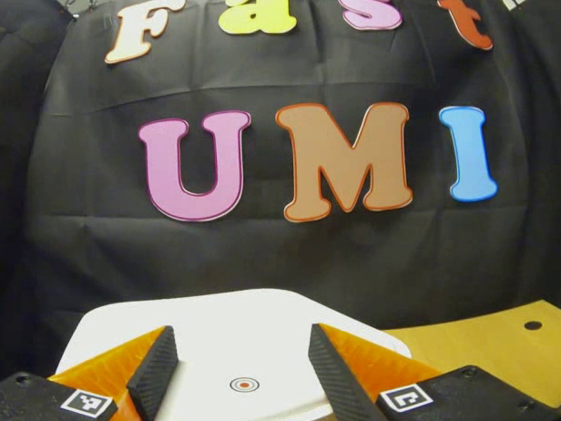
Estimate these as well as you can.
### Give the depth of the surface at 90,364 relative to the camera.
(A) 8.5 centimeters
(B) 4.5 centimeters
(A)

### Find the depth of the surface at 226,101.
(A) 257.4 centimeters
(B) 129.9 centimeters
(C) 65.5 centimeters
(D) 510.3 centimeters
(C)

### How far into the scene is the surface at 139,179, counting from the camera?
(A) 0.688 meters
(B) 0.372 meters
(A)

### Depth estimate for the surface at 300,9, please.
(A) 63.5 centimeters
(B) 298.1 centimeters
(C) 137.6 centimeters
(A)

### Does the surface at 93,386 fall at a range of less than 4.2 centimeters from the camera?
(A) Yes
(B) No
(B)

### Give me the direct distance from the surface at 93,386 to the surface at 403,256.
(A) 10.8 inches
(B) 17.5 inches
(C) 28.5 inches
(C)

